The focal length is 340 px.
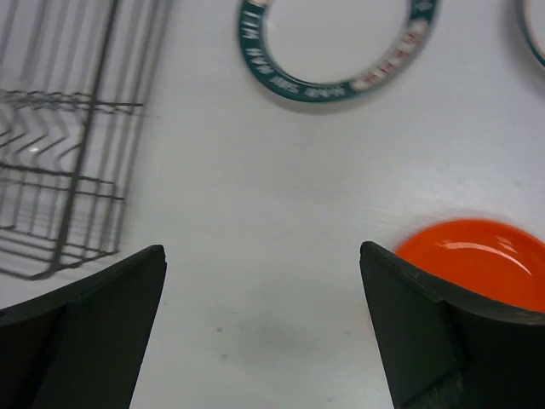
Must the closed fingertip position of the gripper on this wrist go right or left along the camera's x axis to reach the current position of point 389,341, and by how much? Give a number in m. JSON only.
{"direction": "right", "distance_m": 0.044}

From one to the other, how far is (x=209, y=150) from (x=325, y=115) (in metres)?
0.132

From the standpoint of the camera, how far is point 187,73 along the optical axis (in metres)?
0.393

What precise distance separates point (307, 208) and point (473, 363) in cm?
27.1

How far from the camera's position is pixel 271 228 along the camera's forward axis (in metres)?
0.341

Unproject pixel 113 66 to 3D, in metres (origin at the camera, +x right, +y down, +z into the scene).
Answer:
(-0.205, -0.180, 0.426)

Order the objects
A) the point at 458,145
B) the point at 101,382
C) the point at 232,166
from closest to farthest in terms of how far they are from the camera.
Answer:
1. the point at 101,382
2. the point at 458,145
3. the point at 232,166

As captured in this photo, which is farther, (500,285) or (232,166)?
(232,166)

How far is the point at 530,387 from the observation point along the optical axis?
0.179ft

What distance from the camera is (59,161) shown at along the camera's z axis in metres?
0.432

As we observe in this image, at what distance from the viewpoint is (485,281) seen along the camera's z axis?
281 millimetres

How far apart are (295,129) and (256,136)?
4.3cm

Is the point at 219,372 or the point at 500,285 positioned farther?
the point at 219,372

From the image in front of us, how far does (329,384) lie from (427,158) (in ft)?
0.743

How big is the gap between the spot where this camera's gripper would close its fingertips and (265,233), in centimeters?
19.4

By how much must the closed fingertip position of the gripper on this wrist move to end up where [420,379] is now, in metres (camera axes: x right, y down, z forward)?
(0.044, 0.027, -0.061)

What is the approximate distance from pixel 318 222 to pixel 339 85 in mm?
136

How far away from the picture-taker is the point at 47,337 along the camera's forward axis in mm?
72

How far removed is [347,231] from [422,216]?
0.068m

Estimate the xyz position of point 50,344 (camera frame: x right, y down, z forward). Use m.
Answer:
(-0.049, 0.030, 0.073)

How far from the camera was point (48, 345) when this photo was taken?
0.072 m

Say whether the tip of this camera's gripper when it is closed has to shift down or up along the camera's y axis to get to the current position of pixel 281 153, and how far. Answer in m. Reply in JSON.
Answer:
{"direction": "up", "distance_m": 0.074}

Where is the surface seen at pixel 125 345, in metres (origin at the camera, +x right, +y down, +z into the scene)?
(-0.048, 0.045, 0.108)

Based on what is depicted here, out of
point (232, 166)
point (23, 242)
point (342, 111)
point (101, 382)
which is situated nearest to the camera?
point (101, 382)

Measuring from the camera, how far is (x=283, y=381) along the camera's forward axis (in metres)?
0.319

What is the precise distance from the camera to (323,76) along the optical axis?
1.113 ft

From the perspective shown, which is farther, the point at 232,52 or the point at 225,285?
the point at 232,52
